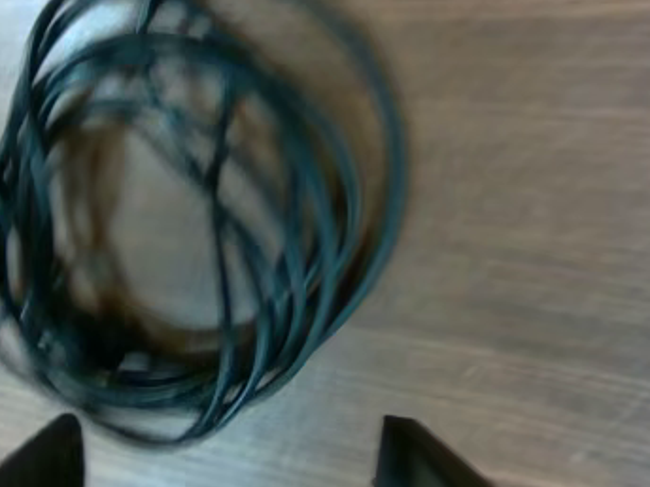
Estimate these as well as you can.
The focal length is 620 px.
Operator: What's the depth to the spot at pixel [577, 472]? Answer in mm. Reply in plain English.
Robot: The estimated depth of the spot at pixel [577, 472] from the camera is 172mm.
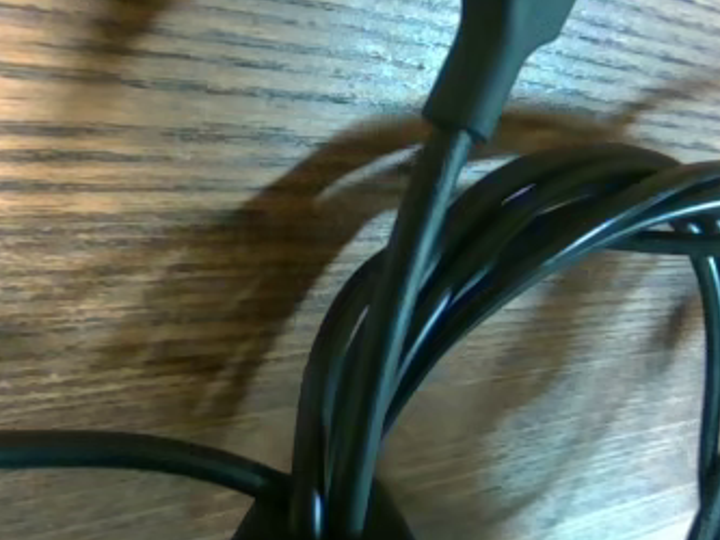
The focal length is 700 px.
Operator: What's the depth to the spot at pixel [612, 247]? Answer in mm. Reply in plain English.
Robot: The estimated depth of the spot at pixel [612, 247] from the camera is 113mm.
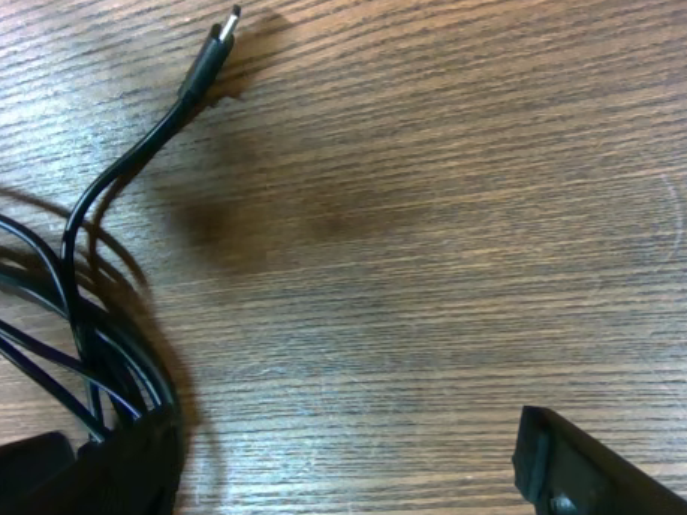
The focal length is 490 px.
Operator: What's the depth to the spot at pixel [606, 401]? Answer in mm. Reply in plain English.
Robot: The estimated depth of the spot at pixel [606, 401] from the camera is 125mm.
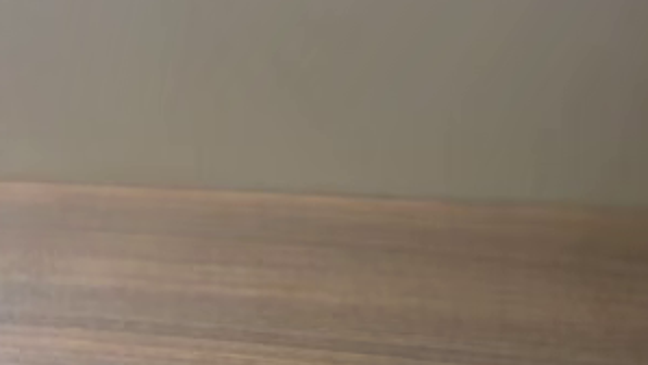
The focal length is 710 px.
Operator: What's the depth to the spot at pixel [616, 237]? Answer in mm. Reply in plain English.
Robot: The estimated depth of the spot at pixel [616, 237] from the camera is 550mm.
